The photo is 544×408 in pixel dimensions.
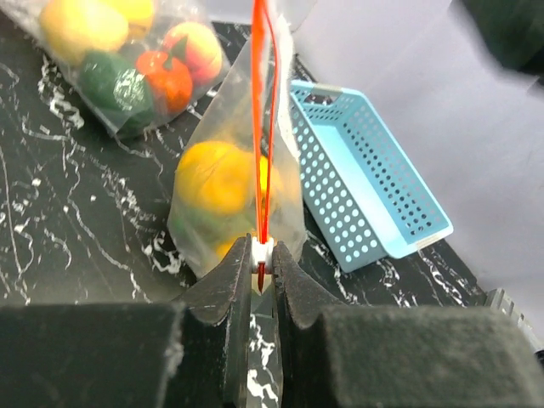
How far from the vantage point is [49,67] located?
1.233 ft

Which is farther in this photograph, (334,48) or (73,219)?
(334,48)

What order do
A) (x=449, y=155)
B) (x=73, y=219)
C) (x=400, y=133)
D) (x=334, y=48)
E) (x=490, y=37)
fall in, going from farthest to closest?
1. (x=334, y=48)
2. (x=400, y=133)
3. (x=449, y=155)
4. (x=73, y=219)
5. (x=490, y=37)

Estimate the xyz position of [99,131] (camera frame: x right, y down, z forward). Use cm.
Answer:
(-18.6, -8.3, 36.7)

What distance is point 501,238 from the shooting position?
64.7 cm

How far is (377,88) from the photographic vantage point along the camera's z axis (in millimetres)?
731

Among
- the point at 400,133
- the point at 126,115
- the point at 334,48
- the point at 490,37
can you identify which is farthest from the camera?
the point at 334,48

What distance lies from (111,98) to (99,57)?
4.8 cm

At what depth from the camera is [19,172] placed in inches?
11.76

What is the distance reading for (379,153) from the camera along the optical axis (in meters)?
0.600

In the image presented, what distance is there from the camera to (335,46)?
0.774m

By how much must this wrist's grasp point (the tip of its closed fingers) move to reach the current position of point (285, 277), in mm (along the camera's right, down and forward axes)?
(7, 2, -51)

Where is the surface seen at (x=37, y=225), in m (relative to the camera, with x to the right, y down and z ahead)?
(-0.197, 0.017, 0.284)

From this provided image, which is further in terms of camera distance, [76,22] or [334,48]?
[334,48]

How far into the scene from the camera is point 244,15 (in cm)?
68.9

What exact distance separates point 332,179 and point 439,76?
0.393 metres

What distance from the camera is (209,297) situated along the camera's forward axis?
0.083m

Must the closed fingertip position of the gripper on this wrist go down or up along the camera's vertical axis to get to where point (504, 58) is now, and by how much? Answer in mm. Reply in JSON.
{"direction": "up", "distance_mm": 109}

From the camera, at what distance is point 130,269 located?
307 mm

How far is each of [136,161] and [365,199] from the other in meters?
0.384

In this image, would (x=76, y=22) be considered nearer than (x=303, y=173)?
Yes

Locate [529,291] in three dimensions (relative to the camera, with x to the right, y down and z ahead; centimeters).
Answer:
(51.6, 16.6, 64.2)

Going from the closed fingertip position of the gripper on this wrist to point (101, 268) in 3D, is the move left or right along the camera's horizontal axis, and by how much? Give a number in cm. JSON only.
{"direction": "left", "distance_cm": 14.4}

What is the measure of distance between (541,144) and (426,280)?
0.312 metres

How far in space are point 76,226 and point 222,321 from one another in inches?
11.41

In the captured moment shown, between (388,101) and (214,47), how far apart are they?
0.434 meters

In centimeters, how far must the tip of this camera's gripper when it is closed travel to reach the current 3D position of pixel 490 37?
18.5
